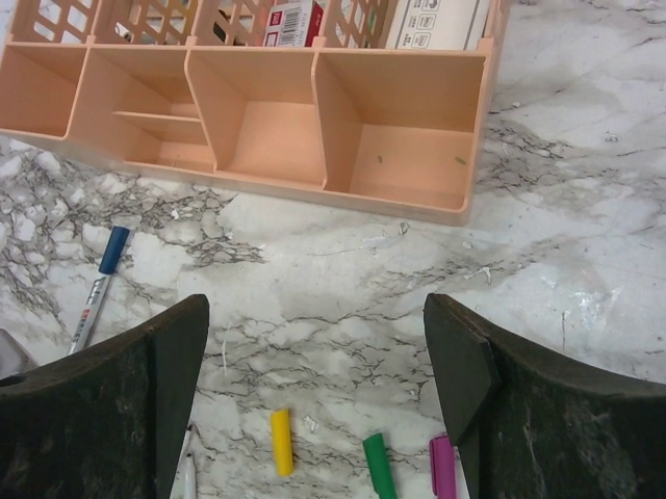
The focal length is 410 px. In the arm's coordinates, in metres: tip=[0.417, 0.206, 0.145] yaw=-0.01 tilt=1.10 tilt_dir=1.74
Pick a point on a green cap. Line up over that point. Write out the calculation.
Green cap: pixel (373, 446)
Going straight down, the gripper lands at: (386, 312)
Error right in the picture ≈ -0.010 m
Error up in the picture ≈ -0.081 m
Picture right, in the arm's axes = (cos(yaw), sin(yaw)) = (cos(-0.01), sin(-0.01)) = (1.000, -0.010)
Picture up, in the arm's axes = (-sin(yaw), cos(yaw)) = (0.010, 1.000)
Move = error right × picture right + error up × picture up = -0.010 × (1.000, -0.010) + (-0.081) × (0.010, 1.000) = (-0.011, -0.081) m
Goal = tip + move = (0.417, 0.206) + (-0.011, -0.081) = (0.406, 0.125) m
Length of the move = √((-0.011)² + (-0.081)²) = 0.082 m
Lined up already (within 0.02 m)? 0.082 ≥ 0.02, so no
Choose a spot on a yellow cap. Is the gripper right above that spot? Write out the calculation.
Yellow cap: pixel (283, 454)
Going straight down, the gripper lands at: (386, 312)
Error right in the picture ≈ -0.070 m
Error up in the picture ≈ -0.091 m
Picture right, in the arm's axes = (cos(yaw), sin(yaw)) = (cos(-0.01), sin(-0.01)) = (1.000, -0.010)
Picture up, in the arm's axes = (-sin(yaw), cos(yaw)) = (0.010, 1.000)
Move = error right × picture right + error up × picture up = -0.070 × (1.000, -0.010) + (-0.091) × (0.010, 1.000) = (-0.071, -0.090) m
Goal = tip + move = (0.417, 0.206) + (-0.071, -0.090) = (0.346, 0.116) m
Length of the move = √((-0.071)² + (-0.090)²) = 0.115 m
Lined up (within 0.02 m)? 0.115 ≥ 0.02, so no
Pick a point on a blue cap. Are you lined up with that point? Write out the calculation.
Blue cap: pixel (119, 233)
Going straight down, the gripper lands at: (386, 312)
Error right in the picture ≈ -0.217 m
Error up in the picture ≈ 0.069 m
Picture right, in the arm's axes = (cos(yaw), sin(yaw)) = (cos(-0.01), sin(-0.01)) = (1.000, -0.010)
Picture up, in the arm's axes = (-sin(yaw), cos(yaw)) = (0.010, 1.000)
Move = error right × picture right + error up × picture up = -0.217 × (1.000, -0.010) + 0.069 × (0.010, 1.000) = (-0.216, 0.071) m
Goal = tip + move = (0.417, 0.206) + (-0.216, 0.071) = (0.201, 0.277) m
Length of the move = √((-0.216)² + 0.071²) = 0.227 m
Lined up (within 0.02 m)? 0.227 ≥ 0.02, so no
